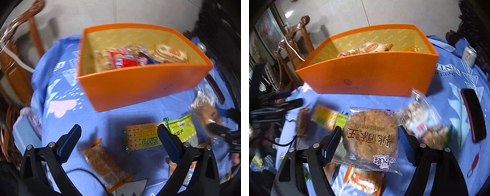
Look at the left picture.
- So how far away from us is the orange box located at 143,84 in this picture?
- 14.4 cm
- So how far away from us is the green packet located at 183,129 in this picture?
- 15.8 cm
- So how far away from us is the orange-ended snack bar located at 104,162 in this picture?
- 13.6 cm
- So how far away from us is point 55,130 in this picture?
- 17.9 cm
